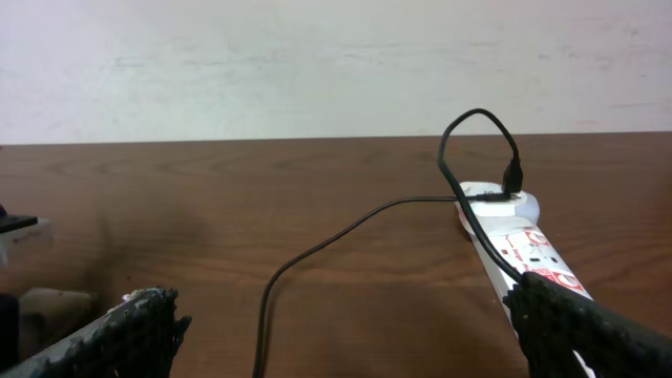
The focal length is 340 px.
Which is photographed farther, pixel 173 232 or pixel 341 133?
pixel 341 133

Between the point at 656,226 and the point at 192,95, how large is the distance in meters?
0.653

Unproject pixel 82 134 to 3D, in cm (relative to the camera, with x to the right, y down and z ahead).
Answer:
(-47.0, -9.9, 63.3)

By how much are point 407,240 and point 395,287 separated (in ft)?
0.219

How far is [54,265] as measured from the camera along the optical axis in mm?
356

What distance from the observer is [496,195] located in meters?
0.339

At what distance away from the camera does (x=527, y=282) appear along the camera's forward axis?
0.085 metres

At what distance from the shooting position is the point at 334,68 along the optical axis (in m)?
0.536

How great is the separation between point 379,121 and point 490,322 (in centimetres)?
37.9

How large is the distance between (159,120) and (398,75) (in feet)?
1.389

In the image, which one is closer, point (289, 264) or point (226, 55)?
point (289, 264)

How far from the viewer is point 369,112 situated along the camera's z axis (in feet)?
1.868

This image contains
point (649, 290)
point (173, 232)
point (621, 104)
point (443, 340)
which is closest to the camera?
point (443, 340)

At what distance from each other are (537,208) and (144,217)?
44.5 cm

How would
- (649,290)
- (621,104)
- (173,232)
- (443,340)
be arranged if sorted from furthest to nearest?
(621,104) → (173,232) → (649,290) → (443,340)

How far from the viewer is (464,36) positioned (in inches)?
19.79

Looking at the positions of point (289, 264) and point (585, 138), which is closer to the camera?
point (289, 264)

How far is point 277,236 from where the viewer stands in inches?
14.88

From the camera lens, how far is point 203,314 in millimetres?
293

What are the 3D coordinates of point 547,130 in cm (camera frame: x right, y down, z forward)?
(36.8, -9.7, 58.0)

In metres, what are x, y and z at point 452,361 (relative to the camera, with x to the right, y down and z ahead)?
(0.087, 0.127, 0.246)

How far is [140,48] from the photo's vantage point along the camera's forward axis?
544 millimetres

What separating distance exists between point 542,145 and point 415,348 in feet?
1.422
